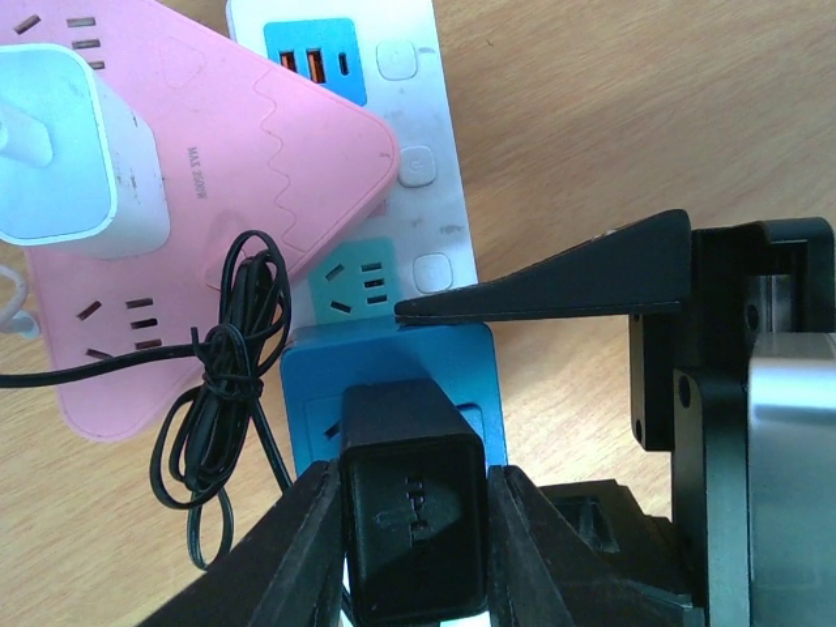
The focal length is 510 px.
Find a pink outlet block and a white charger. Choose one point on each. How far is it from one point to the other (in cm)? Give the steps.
Pink outlet block: at (263, 150), depth ≈ 16.3 cm
White charger: at (82, 190), depth ≈ 12.1 cm
Gap across the image ≈ 3.8 cm
Depth gap = 16.3 - 12.1 = 4.2 cm
Total distance = √(gap across the image² + depth gap²) = √(3.8² + 4.2²) = 5.7 cm
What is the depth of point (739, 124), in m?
0.27
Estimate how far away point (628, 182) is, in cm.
25.9
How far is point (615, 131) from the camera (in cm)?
25.7
